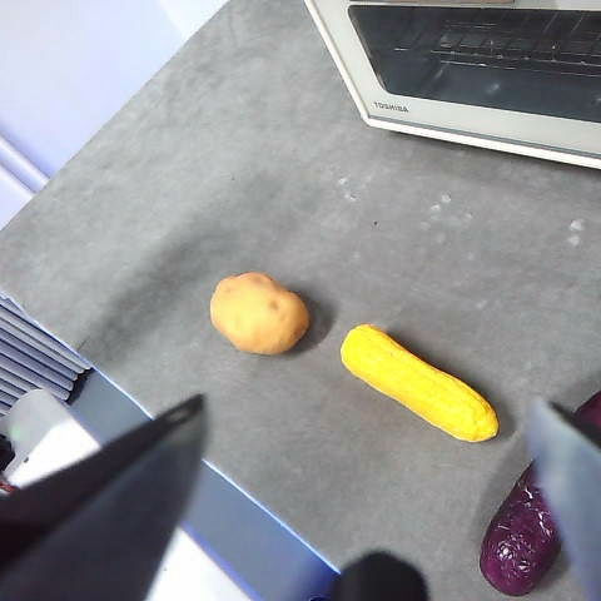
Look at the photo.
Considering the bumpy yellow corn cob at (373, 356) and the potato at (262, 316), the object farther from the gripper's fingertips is the potato.
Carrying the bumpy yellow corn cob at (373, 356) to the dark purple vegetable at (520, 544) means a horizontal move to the right in the frame.
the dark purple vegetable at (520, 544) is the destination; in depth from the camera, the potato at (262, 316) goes closer
